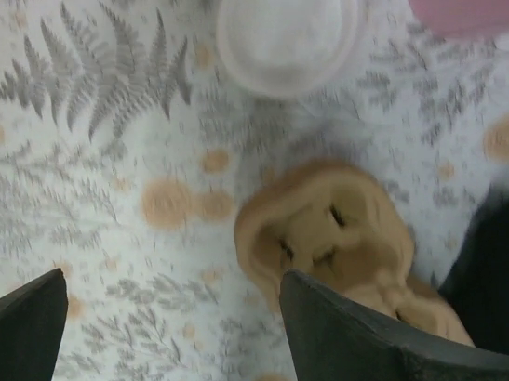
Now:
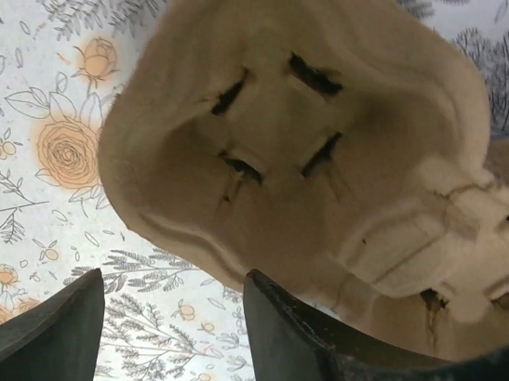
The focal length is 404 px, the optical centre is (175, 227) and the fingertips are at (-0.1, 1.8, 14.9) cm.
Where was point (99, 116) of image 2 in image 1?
[198, 190]
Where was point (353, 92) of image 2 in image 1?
[356, 230]
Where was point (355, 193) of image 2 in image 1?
[345, 276]
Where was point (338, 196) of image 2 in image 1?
[335, 276]
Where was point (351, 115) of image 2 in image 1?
[352, 241]
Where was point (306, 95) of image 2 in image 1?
[331, 224]
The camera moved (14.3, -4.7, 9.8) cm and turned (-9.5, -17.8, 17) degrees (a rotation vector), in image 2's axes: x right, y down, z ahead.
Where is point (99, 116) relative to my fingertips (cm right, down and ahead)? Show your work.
Same point in image 1: (198, 190)
Lens distortion: small
With the camera's turn undone = (198, 190) rotated by (9.5, 17.8, -17) degrees = (308, 91)
Parallax in x = 308 − 99 = 209 px
Pixels from centre = 308 − 175 = 133 px
Depth = (focal length × move right − pixels from centre × move ahead) / parallax = (404 × 14.3 − 133 × 9.8) / 209 = (5777.2 − 1303.4) / 209 = 4473.8 / 209 = 21.4 cm
Right of the camera = (x − centre x) × depth / focal length = (99 − 175) × 21.4 / 404 = -4.0 cm
Down from the camera = (y − centre y) × depth / focal length = (116 − 227) × 21.4 / 404 = -5.9 cm
Offset = (right, down, depth) − fingertips = (-4.0, -5.9, 21.4) − (-0.1, 1.8, 14.9) = (-3.9, -7.7, 6.5) cm
If I closed now, would that point be between the fingertips? no
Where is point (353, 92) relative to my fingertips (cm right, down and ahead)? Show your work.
Same point in image 1: (356, 230)
Lens distortion: small
With the camera's turn undone = (356, 230) rotated by (9.5, 17.8, -17) degrees = (523, 67)
Parallax in x = 523 − 353 = 170 px
Pixels from centre = 523 − 175 = 348 px
Depth = (focal length × move right − pixels from centre × move ahead) / parallax = (404 × 14.3 − 348 × 9.8) / 170 = (5777.2 − 3410.4) / 170 = 2366.8 / 170 = 13.9 cm
Right of the camera = (x − centre x) × depth / focal length = (353 − 175) × 13.9 / 404 = 6.1 cm
Down from the camera = (y − centre y) × depth / focal length = (92 − 227) × 13.9 / 404 = -4.6 cm
Offset = (right, down, depth) − fingertips = (6.1, -4.6, 13.9) − (-0.1, 1.8, 14.9) = (6.2, -6.4, -1.0) cm
If I closed now, would that point be between the fingertips? no
